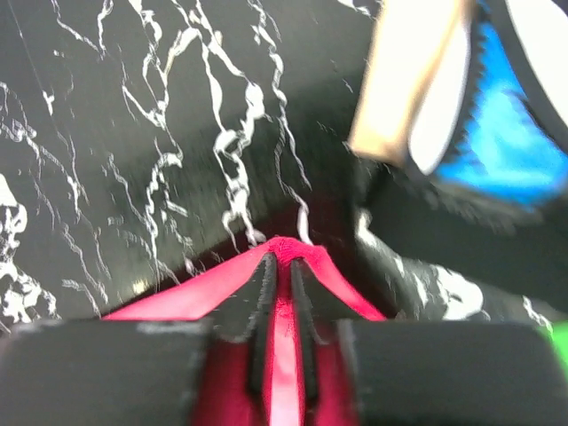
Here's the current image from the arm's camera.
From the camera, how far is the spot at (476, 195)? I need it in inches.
6.5in.
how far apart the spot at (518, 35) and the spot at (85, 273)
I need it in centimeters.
Close to 31.7cm.
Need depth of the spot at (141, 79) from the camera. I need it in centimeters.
Maybe 24.8cm.
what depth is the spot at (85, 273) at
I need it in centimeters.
27.9cm.
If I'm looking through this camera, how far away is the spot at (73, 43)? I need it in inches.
About 9.9in.
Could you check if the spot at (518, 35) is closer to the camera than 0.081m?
No.
